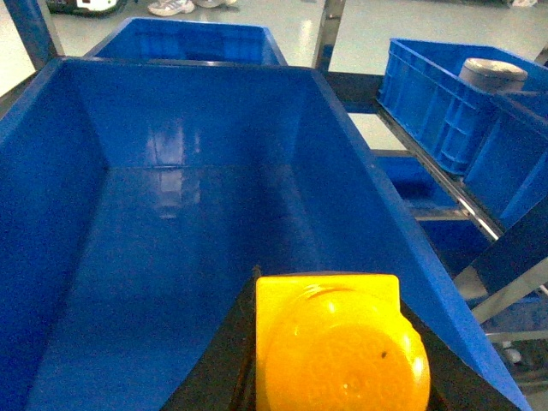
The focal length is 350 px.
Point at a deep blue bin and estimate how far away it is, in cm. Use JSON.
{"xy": [145, 197], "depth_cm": 52.3}
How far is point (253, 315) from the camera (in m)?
0.074
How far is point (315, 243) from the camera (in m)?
0.480
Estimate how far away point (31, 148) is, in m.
0.353
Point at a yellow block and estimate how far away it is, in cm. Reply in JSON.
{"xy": [339, 348], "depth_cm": 6.1}
